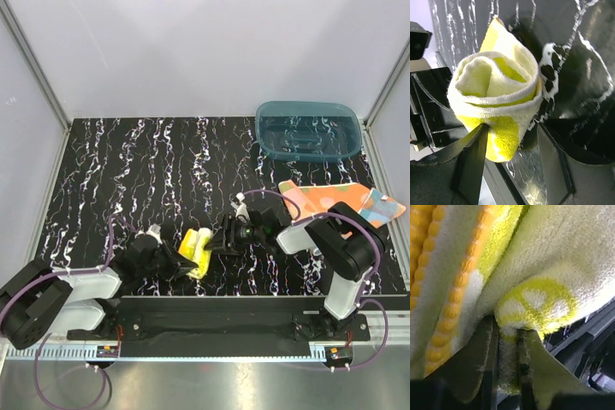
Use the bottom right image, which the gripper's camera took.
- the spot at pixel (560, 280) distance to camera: 0.121 m
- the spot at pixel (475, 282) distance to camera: 0.113 m
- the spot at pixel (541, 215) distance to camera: 0.120 m
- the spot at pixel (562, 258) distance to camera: 0.122 m
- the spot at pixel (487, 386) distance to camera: 0.088 m
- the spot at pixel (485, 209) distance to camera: 0.102 m
